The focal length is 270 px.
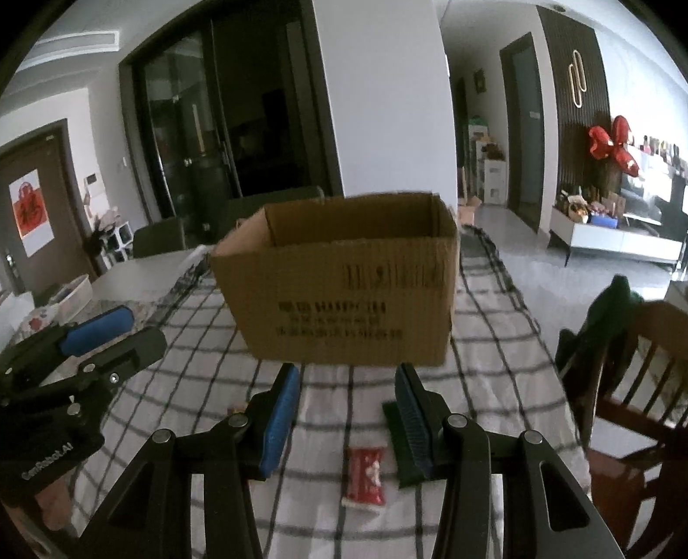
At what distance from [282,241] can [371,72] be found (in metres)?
1.144

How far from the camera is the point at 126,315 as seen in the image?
13.3 cm

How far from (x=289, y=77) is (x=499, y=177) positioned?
2.714 m

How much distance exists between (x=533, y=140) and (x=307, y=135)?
7.715 ft

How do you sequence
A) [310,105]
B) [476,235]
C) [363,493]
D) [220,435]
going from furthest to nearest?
[310,105] → [476,235] → [363,493] → [220,435]

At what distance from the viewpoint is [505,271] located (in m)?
0.392

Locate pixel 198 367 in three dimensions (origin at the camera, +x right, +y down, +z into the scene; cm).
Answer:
(-19.9, 11.6, 31.2)

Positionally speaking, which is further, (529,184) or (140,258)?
(529,184)

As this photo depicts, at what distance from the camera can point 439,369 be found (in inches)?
10.33

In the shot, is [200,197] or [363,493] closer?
[363,493]

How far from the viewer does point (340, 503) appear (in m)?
0.157

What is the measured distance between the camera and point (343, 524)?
14.0 centimetres

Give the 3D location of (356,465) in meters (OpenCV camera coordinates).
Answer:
(0.010, 0.145, 0.173)

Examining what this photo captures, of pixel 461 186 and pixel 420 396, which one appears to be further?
pixel 461 186

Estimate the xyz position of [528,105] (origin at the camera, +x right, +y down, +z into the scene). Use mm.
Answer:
(1914, -1882, 1880)

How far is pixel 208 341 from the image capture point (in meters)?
0.358

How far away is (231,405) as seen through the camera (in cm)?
25.5

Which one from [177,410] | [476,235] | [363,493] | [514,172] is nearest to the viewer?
[363,493]

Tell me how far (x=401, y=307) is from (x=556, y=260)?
2.238 m

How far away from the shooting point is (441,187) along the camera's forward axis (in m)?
1.247

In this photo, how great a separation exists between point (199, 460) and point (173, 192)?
2117 millimetres

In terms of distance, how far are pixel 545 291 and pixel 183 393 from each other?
1.893 metres

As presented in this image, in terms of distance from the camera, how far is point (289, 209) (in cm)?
34.6
